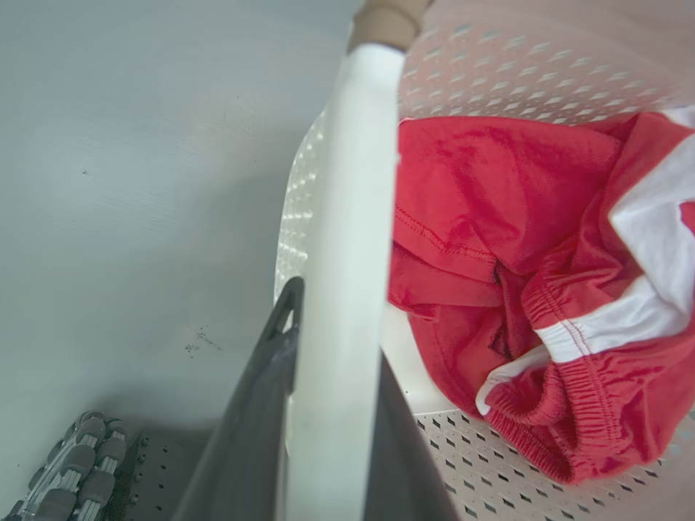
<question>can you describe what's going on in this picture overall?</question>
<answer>a pale perforated basket sits on a plain grey-blue surface with a crumpled red and white piece of clothing inside. a long white bar and dark gripper parts cut across the middle of the view. part of a wheel with grey rollers shows in the bottom left corner.</answer>
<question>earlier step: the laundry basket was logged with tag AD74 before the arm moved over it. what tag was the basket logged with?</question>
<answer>tag AD74</answer>
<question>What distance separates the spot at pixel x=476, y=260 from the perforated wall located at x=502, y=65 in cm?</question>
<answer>10.0</answer>
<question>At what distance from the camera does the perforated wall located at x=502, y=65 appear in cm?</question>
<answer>16.7</answer>
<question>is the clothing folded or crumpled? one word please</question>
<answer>crumpled</answer>
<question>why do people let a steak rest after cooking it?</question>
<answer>resting helps the meat hold on to its juices when you slice it.</answer>
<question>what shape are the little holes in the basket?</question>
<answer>small diamond-like shapes</answer>
